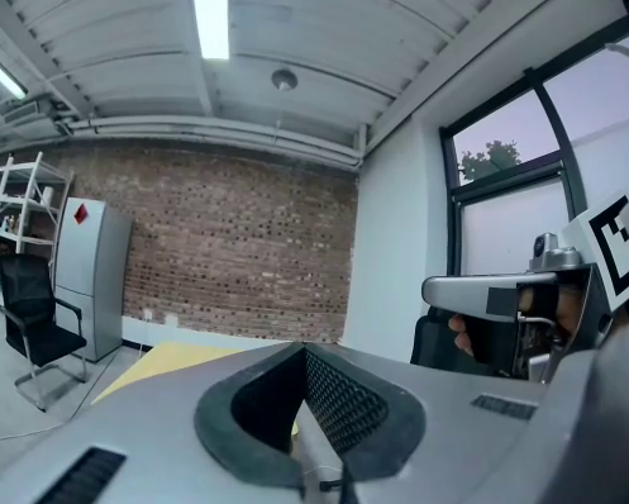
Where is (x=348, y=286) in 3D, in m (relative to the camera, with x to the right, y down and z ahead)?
(0.410, 0.416, 2.251)

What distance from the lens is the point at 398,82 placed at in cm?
128.0

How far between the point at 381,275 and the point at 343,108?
171.1cm

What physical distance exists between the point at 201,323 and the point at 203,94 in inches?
89.06

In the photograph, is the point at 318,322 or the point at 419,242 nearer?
the point at 419,242

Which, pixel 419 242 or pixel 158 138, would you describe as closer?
pixel 419 242

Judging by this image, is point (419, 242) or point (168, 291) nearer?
point (419, 242)

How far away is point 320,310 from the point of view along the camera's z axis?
213.4cm

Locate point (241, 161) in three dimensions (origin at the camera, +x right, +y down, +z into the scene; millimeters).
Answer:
(-820, -1030, 1942)

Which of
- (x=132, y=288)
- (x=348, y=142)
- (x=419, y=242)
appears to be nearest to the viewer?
(x=419, y=242)

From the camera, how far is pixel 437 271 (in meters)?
1.249

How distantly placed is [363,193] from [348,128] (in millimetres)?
785

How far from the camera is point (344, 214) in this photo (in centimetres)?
228.7

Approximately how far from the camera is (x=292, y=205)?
6.893ft

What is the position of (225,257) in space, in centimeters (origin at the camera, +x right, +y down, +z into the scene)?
(-91.7, 6.1, 185.5)

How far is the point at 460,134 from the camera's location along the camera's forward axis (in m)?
1.282

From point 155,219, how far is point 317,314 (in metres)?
2.078

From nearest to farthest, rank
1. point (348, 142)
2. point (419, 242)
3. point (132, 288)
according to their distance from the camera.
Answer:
1. point (419, 242)
2. point (132, 288)
3. point (348, 142)

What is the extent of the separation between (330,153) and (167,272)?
7.071 ft

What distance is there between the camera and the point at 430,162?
4.313 feet

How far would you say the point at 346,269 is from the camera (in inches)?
88.75

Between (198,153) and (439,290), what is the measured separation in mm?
2453

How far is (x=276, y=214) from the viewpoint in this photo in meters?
2.039
